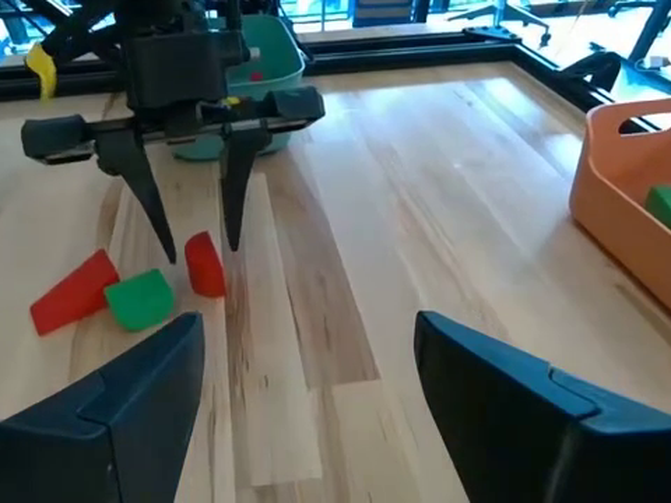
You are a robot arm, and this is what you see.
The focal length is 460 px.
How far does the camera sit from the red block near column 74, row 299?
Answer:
30.2 centimetres
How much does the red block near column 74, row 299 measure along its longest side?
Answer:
6.3 centimetres
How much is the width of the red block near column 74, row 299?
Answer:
3.0 centimetres
